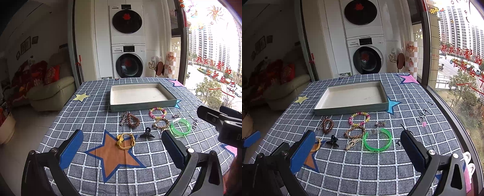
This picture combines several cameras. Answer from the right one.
**Find the distance between pixel x=364, y=19 and the camera.
(a) 76.3 in (b) 47.0 in (c) 124.0 in (d) 201.5 in**
b

**How much distance separates the camera from pixel x=358, y=48?
(a) 56.4 in (b) 28.9 in**
a

**In terms of distance to the camera, which is greater: pixel x=425, y=117 or pixel x=434, y=86?
(a) pixel x=425, y=117 (b) pixel x=434, y=86**
b

**Pixel x=273, y=98 or pixel x=425, y=104, farther from camera?
(a) pixel x=273, y=98 (b) pixel x=425, y=104**
a

**If I'm looking through this camera, how far away is pixel x=275, y=135?
(a) 22.3 in (b) 11.5 in (c) 6.0 in (d) 3.1 in**
b

